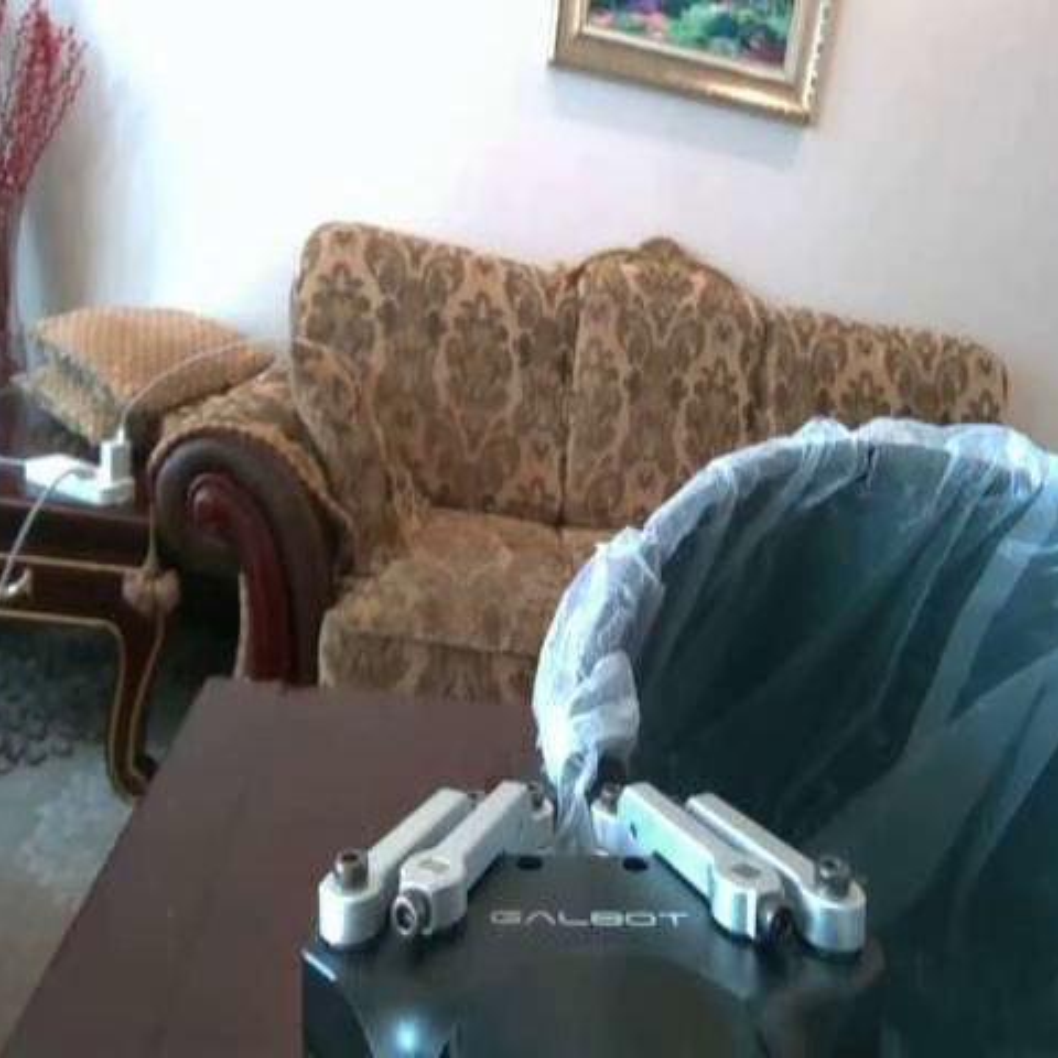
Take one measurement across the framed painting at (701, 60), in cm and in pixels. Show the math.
Real span ≈ 81.0 cm
Opposite edges: (554, 60), (818, 60)
Apparent span = 818 - 554 = 264 px
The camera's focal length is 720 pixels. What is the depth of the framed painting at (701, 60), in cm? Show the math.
Distance from the camera = focal length * real span / apparent span = 720 * 81.0 / 264 = 220.9 cm
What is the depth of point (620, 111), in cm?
215.4
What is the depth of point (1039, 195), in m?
2.320
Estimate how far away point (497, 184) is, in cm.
215.0
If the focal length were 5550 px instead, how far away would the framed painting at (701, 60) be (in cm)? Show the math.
Distance from the camera = focal length * real span / apparent span = 5550 * 81.0 / 264 = 1702.8 cm
